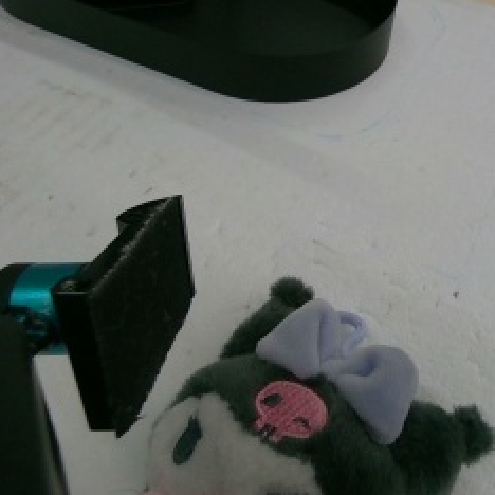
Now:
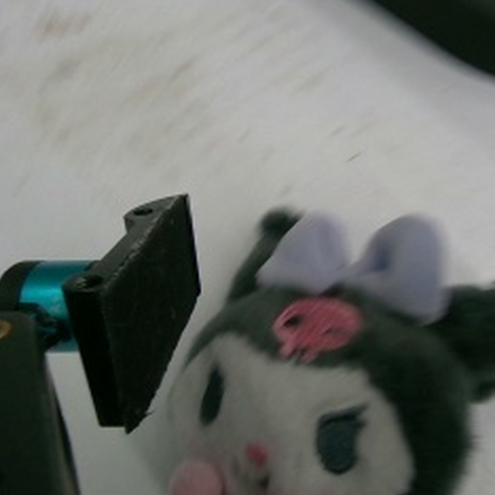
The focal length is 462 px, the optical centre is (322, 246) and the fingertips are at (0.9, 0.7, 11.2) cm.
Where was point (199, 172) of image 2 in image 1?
[13, 235]
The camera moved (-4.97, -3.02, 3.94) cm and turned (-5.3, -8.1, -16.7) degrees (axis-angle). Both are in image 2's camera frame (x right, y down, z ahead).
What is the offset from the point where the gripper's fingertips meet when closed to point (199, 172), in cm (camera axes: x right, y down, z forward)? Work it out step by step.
Match in image 1: (13, 235)
Lens distortion: small
Without the rotation = (13, 235) rotated by (5.3, 8.1, 16.7) degrees = (116, 121)
Shift in x = 116 - 199 = -83 px
Pixels from centre = 116 - 322 = -206 px
Depth = (focal length · move right - pixels from centre · move ahead) / shift = (462 · (-4.97) - (-206) · 3.94) / (-83) = (-2296.14 - (-811.64)) / (-83) = -1484.5 / (-83) = 17.9 cm
Right of the camera = (x - centre x) · depth / focal length = (199 - 322) · 17.9 / 462 = -4.8 cm
Down from the camera = (y - centre y) · depth / focal length = (172 - 246) · 17.9 / 462 = -2.9 cm
From the fingertips = (right, down, depth) - fingertips = (-4.8, -2.9, 17.9) - (0.9, 0.7, 11.2) = (-5.7, -3.6, 6.7) cm
Between the fingers? no
